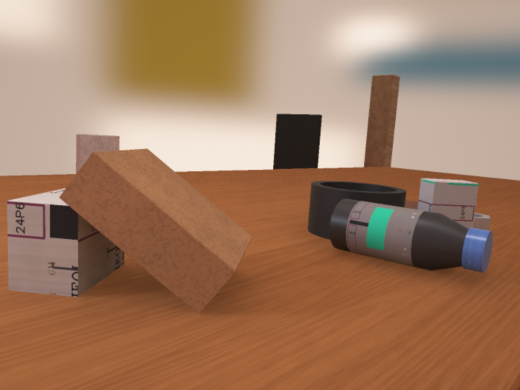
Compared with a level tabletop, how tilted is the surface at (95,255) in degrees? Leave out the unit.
90
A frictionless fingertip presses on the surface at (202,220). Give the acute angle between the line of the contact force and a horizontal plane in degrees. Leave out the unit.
54
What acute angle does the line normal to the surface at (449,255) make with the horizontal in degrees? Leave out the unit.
14
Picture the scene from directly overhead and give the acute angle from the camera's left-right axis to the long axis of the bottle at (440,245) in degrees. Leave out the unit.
38
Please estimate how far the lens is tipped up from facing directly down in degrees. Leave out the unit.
82
